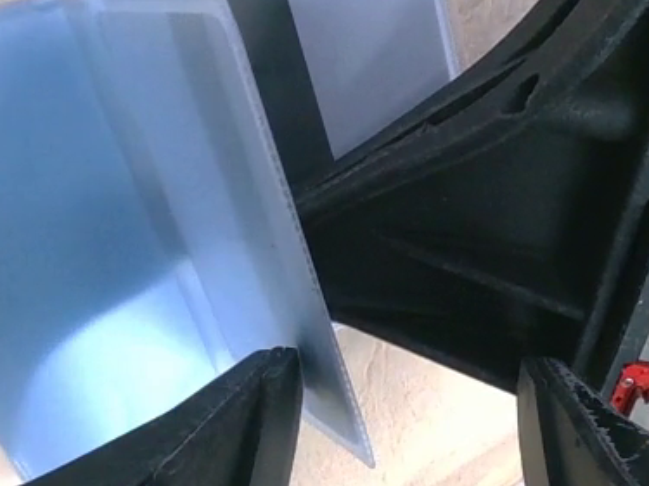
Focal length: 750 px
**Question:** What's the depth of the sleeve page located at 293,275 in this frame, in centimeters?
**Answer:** It's roughly 13 centimeters from the lens.

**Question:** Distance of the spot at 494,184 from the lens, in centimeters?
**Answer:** It's about 14 centimeters away.

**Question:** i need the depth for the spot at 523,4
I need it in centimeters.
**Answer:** Looks like 22 centimeters.

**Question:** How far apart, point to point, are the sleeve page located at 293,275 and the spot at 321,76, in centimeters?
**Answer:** 7 centimeters

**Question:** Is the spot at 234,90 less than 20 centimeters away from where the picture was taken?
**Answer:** Yes.

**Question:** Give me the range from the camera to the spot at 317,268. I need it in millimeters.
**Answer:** Roughly 165 millimeters from the viewpoint.

